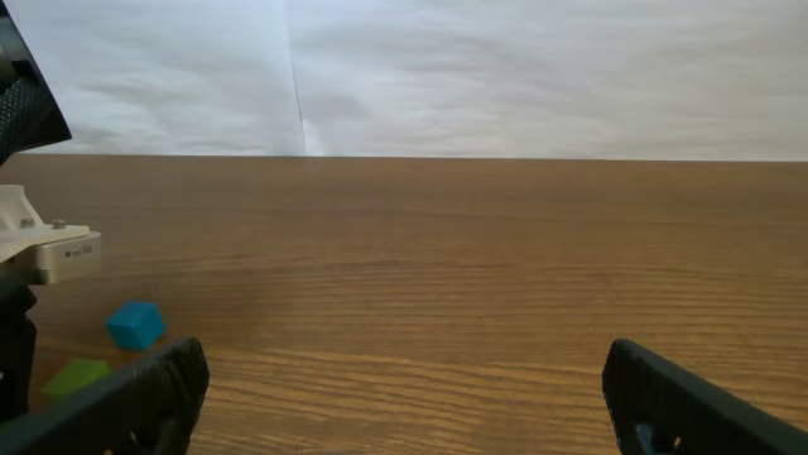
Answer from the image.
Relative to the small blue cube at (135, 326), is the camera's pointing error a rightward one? yes
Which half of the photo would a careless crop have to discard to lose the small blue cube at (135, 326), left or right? left
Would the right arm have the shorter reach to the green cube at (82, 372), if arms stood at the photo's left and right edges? no
